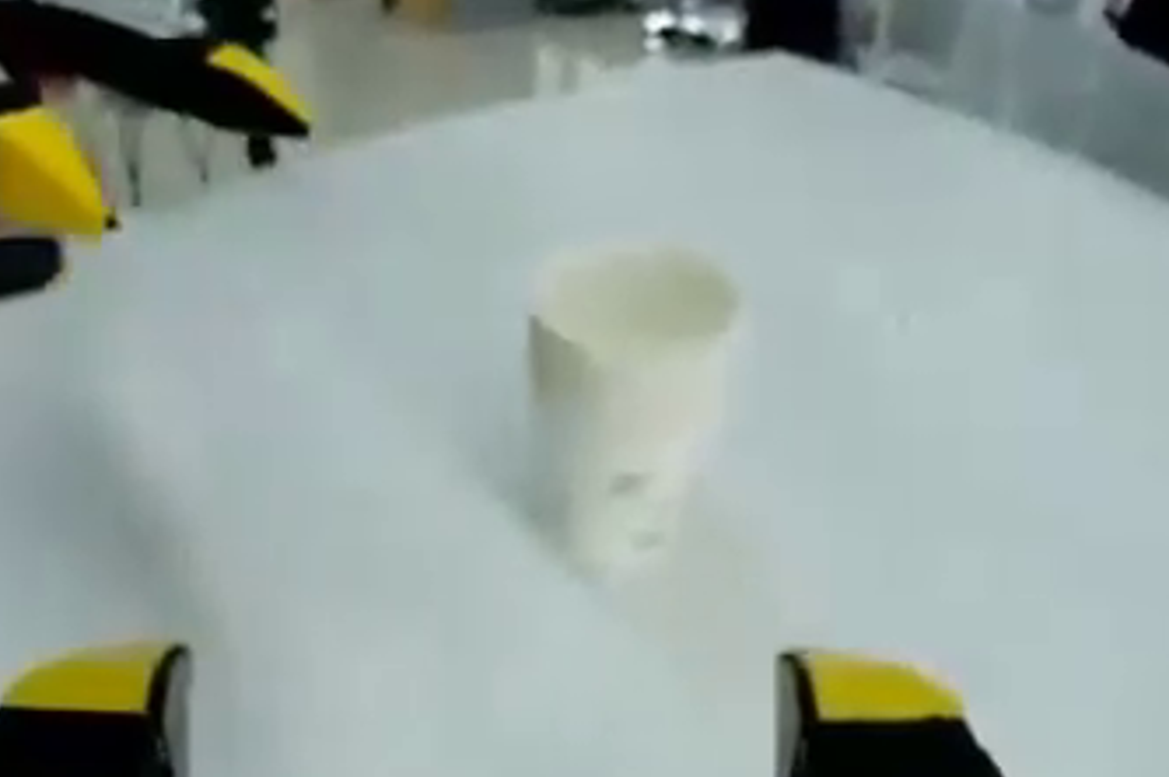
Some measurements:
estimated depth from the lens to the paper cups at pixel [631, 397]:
9.0 in.
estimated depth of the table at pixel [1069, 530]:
10.3 in.
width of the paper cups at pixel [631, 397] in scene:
2.6 in.
